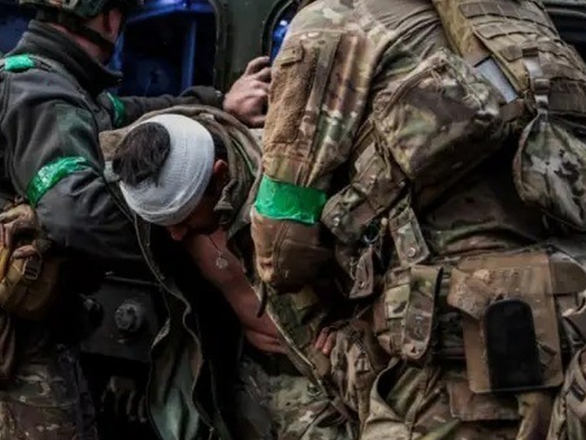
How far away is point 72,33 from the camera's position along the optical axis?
14.2 ft

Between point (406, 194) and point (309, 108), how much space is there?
0.25 meters

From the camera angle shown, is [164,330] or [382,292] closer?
[382,292]

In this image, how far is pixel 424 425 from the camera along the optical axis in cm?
295

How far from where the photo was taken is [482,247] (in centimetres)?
296

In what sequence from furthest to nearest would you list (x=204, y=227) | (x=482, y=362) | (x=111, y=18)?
(x=111, y=18) > (x=204, y=227) > (x=482, y=362)

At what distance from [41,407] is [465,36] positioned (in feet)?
5.77

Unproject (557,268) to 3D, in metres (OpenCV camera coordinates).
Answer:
(0.48, 0.09, 2.89)

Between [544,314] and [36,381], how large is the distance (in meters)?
1.75

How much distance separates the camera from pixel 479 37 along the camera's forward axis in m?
2.96

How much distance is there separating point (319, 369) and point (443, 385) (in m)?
0.44

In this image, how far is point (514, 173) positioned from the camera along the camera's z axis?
2893mm

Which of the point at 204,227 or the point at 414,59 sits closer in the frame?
the point at 414,59

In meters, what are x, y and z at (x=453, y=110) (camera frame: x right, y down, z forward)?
(0.29, -0.20, 2.85)

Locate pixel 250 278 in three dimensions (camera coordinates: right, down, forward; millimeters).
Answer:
(-97, 133, 3552)

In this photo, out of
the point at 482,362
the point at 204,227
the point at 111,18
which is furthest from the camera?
the point at 111,18

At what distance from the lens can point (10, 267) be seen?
4020 millimetres

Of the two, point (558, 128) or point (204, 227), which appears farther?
point (204, 227)

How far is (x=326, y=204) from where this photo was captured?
302cm

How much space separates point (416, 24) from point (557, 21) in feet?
7.90

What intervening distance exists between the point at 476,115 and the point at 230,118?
3.26 ft

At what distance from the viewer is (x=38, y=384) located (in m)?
4.18

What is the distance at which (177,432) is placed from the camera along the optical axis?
4023mm
